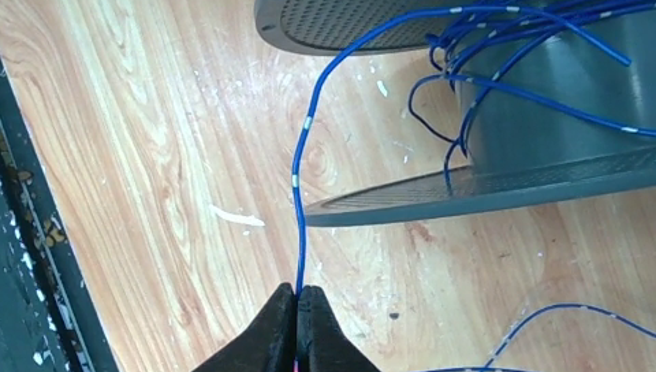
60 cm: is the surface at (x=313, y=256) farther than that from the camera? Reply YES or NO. NO
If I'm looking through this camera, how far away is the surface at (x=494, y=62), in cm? 17.0 cm
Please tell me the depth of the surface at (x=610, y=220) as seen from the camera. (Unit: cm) 28.5 cm
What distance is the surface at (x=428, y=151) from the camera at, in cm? 30.4 cm
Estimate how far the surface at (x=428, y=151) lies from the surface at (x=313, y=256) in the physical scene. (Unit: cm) 8.4 cm
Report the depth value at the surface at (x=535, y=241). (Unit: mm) 294 mm
